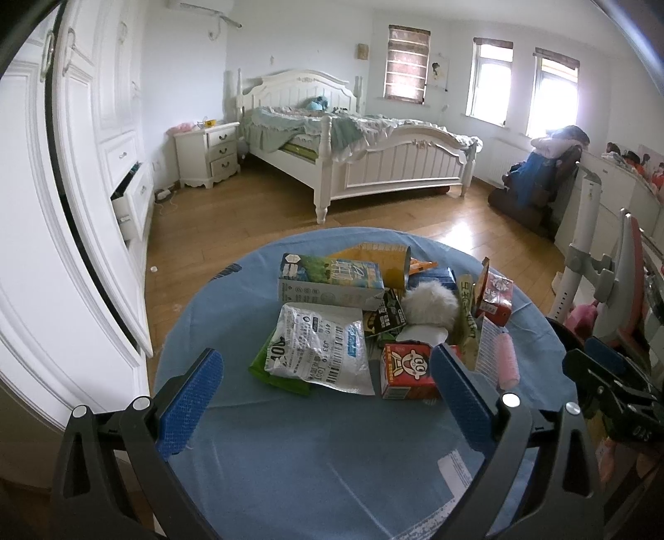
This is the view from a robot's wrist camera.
What's the depth of pixel [242, 399] in this frame? 22.0 cm
How much distance separates the camera from the white fluffy ball located at [430, 305]? 25.8 cm
How far apart, point to point, are the green-white carton located at [328, 283] and the pink roller located at [507, 364]? 22.5 cm
Which is closer: the silver pouch located at [322, 353], the green-white carton located at [328, 283]? the silver pouch
